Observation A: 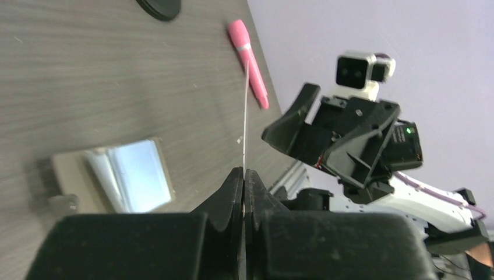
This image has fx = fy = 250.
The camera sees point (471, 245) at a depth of 44.2 centimeters.
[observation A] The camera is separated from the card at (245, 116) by 61.8 centimeters.
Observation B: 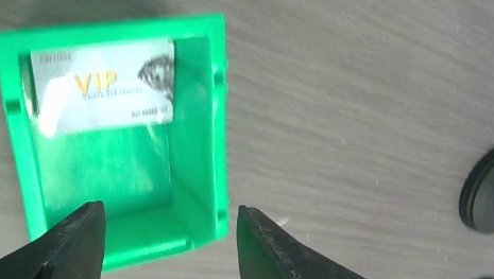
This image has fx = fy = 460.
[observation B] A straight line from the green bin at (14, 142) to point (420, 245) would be 46.5 centimeters long.
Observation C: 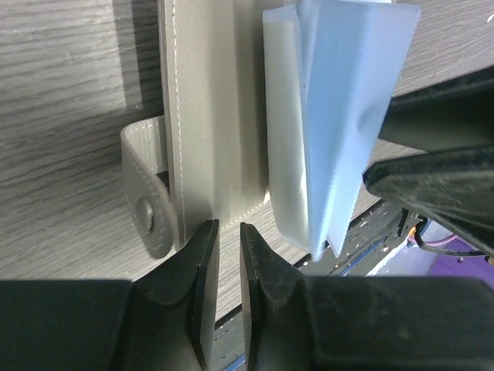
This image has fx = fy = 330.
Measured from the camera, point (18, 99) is 9.2 centimeters away.
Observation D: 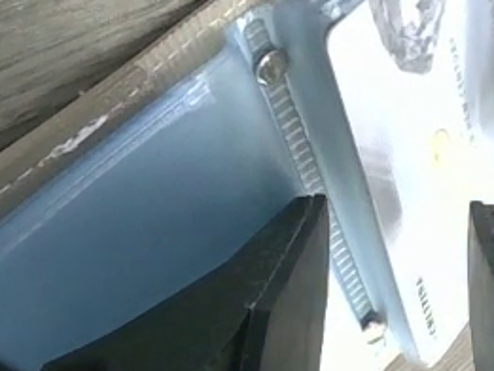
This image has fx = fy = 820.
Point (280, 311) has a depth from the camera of 9.7 centimeters.
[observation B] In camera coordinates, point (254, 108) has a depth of 37.5 centimeters.
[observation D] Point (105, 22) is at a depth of 12.1 centimeters.
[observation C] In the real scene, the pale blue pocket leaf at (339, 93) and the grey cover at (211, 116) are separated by 4.6 centimeters, point to point.
